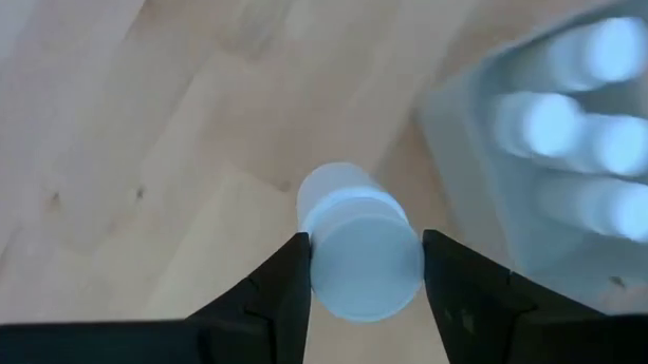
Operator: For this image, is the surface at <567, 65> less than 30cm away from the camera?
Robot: yes
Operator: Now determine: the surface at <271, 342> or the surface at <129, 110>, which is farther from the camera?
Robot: surface at <129, 110>
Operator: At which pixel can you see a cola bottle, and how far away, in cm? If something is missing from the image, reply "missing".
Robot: missing
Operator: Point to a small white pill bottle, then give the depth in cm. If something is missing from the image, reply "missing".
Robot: <359, 248>, 10.1cm
